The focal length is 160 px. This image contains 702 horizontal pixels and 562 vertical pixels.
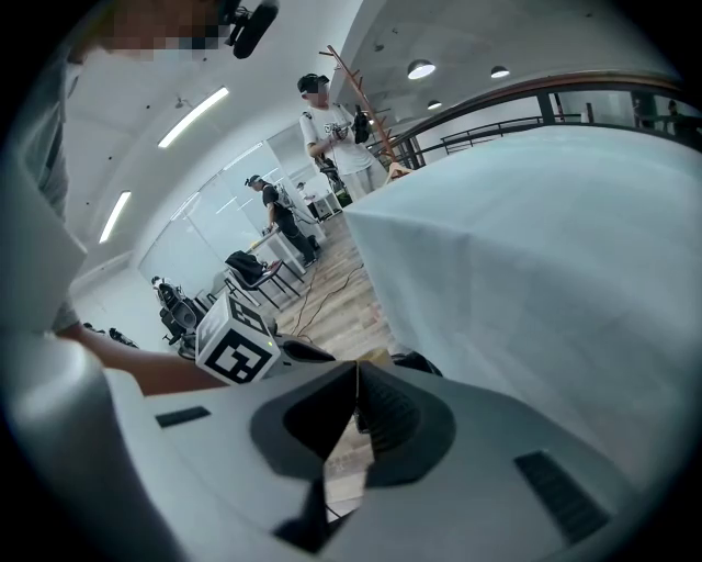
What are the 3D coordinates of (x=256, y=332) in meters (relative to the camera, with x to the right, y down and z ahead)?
(-0.106, 0.056, 0.154)

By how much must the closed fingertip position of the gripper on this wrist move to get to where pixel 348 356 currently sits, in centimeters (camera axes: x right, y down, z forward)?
(-4.8, 41.0, 83.1)

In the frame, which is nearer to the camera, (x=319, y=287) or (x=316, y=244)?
(x=319, y=287)

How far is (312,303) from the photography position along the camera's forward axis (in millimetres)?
1607

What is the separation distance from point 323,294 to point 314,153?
1.274 m

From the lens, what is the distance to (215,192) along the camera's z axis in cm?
233.2

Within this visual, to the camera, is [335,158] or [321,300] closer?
[335,158]

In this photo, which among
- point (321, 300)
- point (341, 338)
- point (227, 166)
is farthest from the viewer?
point (227, 166)

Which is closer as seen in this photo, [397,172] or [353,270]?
[397,172]

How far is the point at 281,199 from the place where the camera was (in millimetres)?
2103

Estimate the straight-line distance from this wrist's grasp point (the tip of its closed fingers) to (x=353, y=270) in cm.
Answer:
160.4

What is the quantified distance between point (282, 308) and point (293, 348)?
5.884 ft

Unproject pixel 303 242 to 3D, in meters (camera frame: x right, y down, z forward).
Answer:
(-0.810, -0.552, 2.384)

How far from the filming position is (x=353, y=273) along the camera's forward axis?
1660 millimetres

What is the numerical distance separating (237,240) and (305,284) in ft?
6.552

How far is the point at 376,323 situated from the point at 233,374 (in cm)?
95.0

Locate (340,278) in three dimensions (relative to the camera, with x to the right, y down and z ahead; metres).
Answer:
(-0.174, -0.006, 1.707)

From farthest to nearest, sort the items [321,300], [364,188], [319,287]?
1. [319,287]
2. [321,300]
3. [364,188]

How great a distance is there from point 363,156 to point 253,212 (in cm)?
256.1

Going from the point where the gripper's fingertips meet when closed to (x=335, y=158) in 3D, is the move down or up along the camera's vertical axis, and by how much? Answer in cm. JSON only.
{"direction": "up", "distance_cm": 100.5}

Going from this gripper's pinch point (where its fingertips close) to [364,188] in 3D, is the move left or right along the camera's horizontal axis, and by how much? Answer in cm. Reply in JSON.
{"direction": "right", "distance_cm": 6.7}

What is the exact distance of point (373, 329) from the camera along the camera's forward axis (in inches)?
39.48

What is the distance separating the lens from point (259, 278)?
1.660 metres

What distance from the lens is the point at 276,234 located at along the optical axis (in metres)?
1.991

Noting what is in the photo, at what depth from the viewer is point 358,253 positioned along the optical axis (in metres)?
1.988

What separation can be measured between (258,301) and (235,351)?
2.605m

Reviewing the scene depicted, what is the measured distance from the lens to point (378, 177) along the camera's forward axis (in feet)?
4.059
